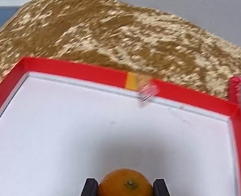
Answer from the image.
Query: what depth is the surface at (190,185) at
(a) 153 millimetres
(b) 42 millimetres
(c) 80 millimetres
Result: (a)
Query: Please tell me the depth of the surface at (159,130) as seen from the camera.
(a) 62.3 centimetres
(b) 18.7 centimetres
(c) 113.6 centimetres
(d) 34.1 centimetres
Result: (b)
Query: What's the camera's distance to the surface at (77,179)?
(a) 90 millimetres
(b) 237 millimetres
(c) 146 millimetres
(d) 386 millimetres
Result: (c)
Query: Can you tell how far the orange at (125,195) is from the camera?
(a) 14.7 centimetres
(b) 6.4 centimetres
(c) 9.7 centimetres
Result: (c)
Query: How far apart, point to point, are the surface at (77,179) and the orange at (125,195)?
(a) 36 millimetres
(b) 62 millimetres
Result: (b)
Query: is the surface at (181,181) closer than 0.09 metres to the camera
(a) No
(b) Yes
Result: (a)
